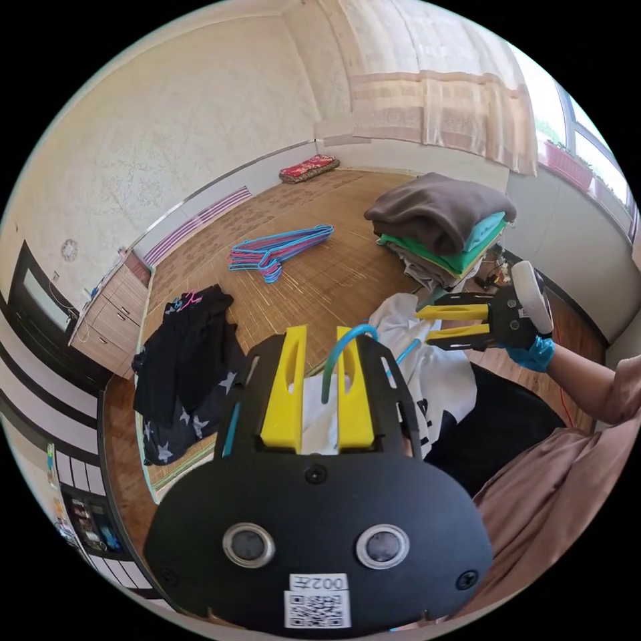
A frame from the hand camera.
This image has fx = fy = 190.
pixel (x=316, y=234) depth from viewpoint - 72.3 cm
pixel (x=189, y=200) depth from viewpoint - 142.8 cm
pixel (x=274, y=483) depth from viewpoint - 4.3 cm
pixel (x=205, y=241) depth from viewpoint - 137.3 cm
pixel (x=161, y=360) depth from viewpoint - 62.3 cm
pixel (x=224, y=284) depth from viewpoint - 83.3 cm
